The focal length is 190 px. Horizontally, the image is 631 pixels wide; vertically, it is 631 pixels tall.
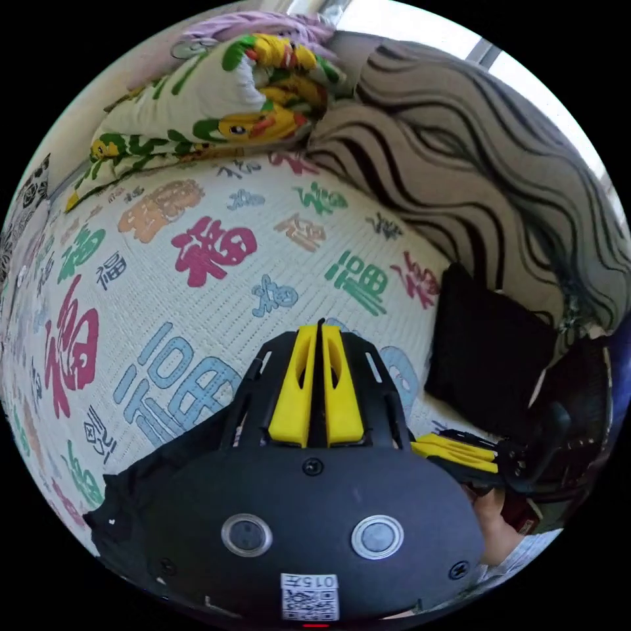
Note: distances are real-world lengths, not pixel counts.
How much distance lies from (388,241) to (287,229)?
7.23 inches

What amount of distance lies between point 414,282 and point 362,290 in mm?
112

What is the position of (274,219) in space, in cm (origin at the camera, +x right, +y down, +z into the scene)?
(-6.5, -15.6, 25.3)

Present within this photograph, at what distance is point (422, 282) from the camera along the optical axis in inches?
11.42

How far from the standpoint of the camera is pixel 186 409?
0.14 m

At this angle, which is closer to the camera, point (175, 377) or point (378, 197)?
point (175, 377)

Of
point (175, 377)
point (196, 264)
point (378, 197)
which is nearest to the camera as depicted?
point (175, 377)

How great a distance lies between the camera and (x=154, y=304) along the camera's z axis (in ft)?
0.54

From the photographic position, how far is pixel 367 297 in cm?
24.1

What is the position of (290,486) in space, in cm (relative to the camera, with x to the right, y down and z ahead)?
(-0.8, 4.7, 4.0)

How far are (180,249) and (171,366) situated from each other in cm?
15.5

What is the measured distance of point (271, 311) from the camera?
0.654ft

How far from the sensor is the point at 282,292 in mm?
211

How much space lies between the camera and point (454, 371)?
21.2 cm

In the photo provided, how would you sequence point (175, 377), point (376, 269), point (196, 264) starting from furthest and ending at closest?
point (376, 269) > point (196, 264) > point (175, 377)

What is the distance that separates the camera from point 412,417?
19.4cm

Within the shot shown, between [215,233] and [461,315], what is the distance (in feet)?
1.28

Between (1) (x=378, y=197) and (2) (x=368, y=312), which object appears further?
(1) (x=378, y=197)

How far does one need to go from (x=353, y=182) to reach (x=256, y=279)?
13.44 inches

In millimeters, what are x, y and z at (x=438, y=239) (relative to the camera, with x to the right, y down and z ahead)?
(268, -182, 331)

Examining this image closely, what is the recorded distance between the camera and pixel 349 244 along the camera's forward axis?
10.68 inches

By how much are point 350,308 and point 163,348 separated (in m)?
0.22

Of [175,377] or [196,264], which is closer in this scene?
[175,377]
